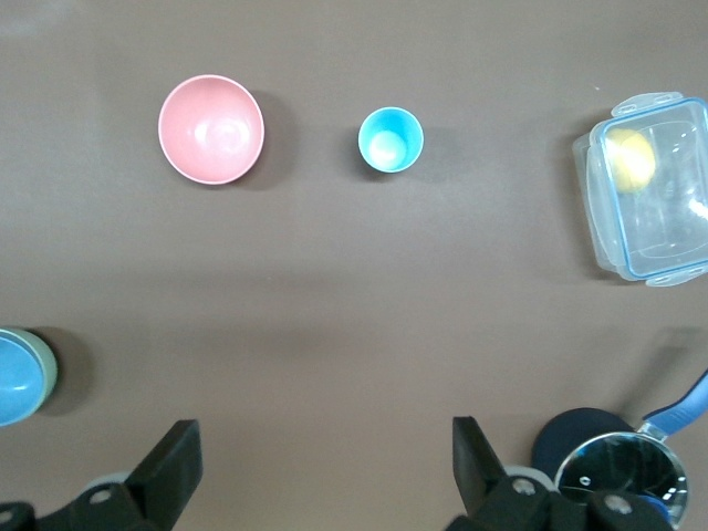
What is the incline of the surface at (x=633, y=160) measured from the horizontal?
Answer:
6 deg
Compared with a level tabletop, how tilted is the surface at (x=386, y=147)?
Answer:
2 deg
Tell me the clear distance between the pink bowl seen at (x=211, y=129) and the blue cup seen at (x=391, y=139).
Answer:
0.123 m
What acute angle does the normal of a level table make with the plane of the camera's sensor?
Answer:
84 deg
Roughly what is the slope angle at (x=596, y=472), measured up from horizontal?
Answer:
4 deg
